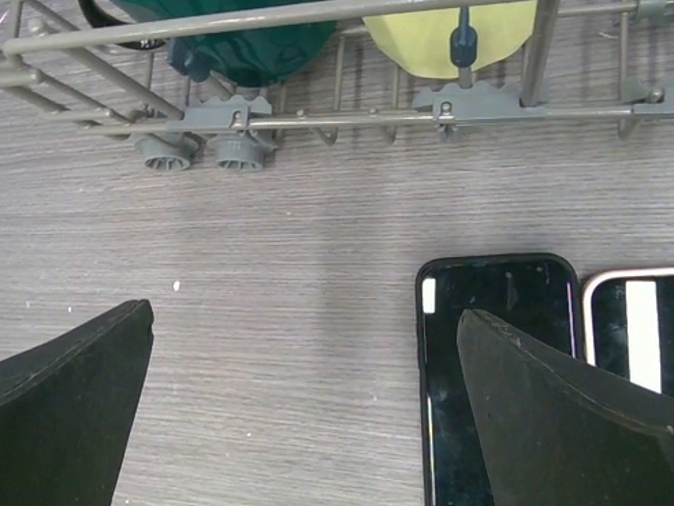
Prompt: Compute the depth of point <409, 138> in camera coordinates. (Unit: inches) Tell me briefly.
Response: Maybe 11.3in.

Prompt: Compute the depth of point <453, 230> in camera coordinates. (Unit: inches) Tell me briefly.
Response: Maybe 10.9in.

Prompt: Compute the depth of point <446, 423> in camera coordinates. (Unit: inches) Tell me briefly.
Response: Maybe 10.3in.

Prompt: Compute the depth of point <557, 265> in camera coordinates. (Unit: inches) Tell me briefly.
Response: Maybe 10.0in.

